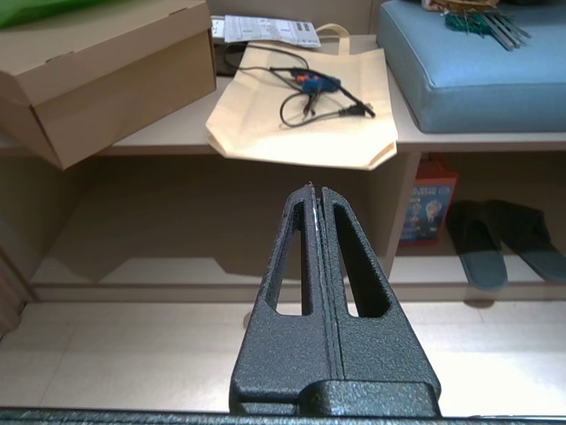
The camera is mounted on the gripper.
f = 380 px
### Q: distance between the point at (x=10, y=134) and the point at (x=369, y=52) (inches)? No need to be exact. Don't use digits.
Twenty-eight inches

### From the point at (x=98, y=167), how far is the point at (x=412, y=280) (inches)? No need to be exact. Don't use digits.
Thirty-six inches

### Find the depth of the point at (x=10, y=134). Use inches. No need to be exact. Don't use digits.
Twenty-five inches

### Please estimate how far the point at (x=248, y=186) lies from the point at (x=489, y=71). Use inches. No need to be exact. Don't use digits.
Twenty-five inches

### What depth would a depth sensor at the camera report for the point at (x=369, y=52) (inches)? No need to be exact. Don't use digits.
Thirty-three inches

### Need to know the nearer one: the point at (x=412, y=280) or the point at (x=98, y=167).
The point at (x=412, y=280)

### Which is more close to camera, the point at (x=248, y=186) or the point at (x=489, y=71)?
The point at (x=489, y=71)

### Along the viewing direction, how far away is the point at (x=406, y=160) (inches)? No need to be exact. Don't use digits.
Twenty-five inches

